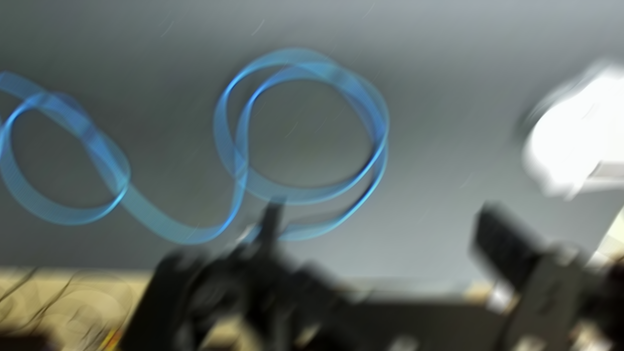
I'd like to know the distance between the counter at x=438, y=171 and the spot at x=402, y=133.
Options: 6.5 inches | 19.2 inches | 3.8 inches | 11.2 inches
3.8 inches
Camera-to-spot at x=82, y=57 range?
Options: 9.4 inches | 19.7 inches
19.7 inches
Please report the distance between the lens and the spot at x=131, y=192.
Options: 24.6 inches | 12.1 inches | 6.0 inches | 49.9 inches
24.6 inches
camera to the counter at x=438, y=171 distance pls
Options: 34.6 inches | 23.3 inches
23.3 inches
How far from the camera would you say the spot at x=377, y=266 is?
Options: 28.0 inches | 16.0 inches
28.0 inches
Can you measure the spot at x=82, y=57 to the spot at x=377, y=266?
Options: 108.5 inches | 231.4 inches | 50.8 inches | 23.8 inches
23.8 inches
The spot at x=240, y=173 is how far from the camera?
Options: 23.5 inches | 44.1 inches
23.5 inches
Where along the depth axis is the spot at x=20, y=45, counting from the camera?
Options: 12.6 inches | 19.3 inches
19.3 inches
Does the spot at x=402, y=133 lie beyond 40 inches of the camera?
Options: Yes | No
No
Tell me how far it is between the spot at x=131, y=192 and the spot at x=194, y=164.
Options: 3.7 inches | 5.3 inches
5.3 inches
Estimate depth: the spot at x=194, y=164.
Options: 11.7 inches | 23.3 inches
23.3 inches
